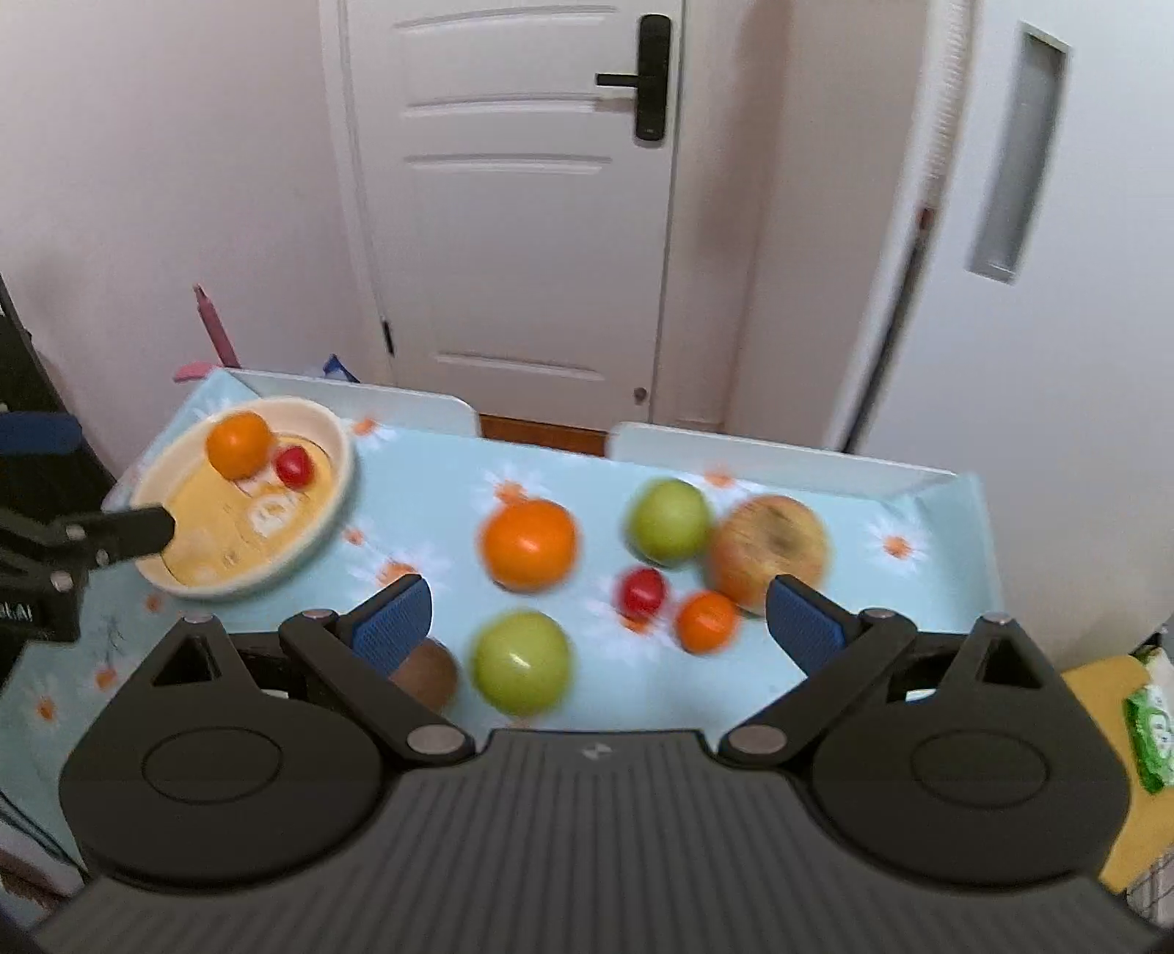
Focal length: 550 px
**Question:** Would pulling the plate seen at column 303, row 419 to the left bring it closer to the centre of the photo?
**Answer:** no

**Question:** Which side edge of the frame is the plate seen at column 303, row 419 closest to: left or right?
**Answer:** left

